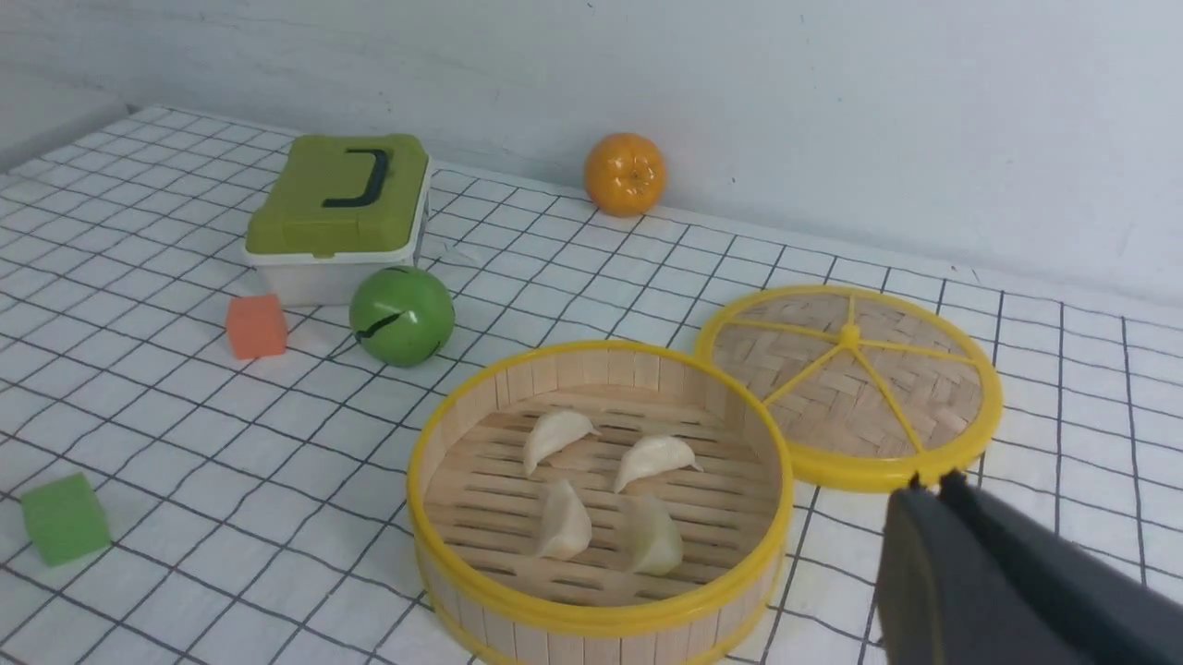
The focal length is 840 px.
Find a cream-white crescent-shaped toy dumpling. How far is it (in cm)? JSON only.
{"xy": [659, 453], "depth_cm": 51.2}
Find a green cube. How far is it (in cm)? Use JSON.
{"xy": [67, 529], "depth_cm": 49.4}
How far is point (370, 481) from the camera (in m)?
0.56
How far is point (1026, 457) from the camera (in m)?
0.57
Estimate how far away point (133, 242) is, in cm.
79.3
